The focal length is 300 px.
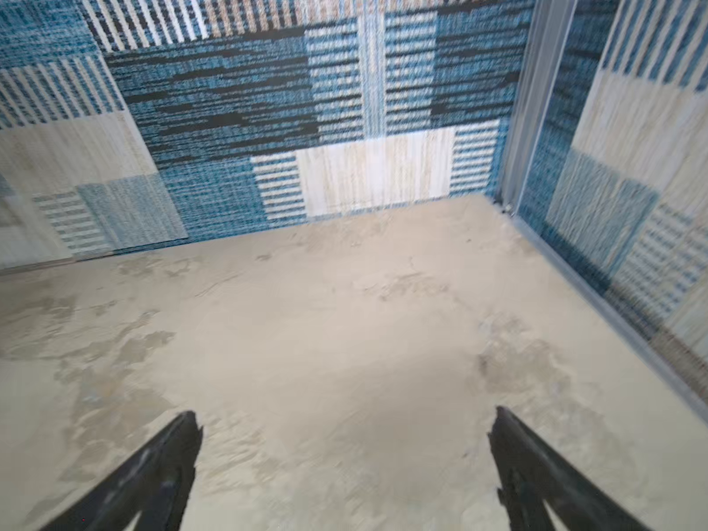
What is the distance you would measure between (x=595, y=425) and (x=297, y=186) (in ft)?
1.475

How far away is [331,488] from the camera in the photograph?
0.229 meters

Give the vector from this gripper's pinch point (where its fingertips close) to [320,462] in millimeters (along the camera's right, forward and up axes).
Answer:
(-24, 148, -100)

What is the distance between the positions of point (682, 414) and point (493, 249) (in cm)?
22.3

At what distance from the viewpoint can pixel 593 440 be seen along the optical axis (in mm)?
240

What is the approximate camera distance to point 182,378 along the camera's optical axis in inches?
12.08

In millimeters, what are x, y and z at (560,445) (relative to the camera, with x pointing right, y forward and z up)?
(161, 239, -132)

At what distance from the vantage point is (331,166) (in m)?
0.480

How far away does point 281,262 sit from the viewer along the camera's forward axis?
42.9cm

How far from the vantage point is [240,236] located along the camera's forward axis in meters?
0.485

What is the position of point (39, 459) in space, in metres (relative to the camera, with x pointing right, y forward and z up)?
(-0.281, 0.259, -0.162)

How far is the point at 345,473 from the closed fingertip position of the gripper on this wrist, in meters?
0.175

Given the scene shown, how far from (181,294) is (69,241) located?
0.271 meters

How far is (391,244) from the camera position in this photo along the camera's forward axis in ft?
1.441

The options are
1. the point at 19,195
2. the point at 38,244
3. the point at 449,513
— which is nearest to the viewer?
the point at 449,513

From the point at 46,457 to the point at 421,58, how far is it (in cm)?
58.3

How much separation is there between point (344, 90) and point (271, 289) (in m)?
0.280

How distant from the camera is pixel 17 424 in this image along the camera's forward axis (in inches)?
11.14

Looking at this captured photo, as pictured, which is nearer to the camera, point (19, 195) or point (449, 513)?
point (449, 513)

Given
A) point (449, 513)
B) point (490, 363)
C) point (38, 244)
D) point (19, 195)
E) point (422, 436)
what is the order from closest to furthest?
point (449, 513) → point (422, 436) → point (490, 363) → point (19, 195) → point (38, 244)

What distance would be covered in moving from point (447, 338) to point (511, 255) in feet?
0.534

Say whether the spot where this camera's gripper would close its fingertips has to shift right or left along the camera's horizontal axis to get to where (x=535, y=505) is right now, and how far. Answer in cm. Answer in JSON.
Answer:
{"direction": "right", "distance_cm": 5.2}

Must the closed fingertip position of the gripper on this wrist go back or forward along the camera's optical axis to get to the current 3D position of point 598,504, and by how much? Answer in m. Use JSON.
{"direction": "back", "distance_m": 0.032}

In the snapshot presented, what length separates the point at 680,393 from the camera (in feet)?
0.861

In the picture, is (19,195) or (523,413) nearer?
(523,413)

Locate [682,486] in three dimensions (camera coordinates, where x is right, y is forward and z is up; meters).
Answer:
(0.230, 0.217, -0.145)

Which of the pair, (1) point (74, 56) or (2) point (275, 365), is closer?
(2) point (275, 365)
